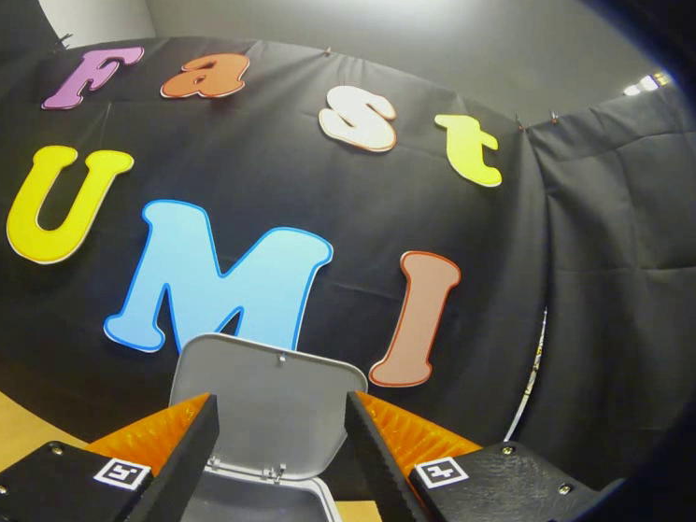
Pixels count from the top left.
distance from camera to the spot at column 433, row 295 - 57.7 cm
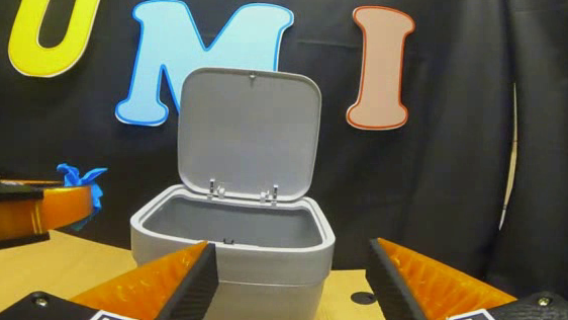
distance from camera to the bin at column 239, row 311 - 29.3 cm
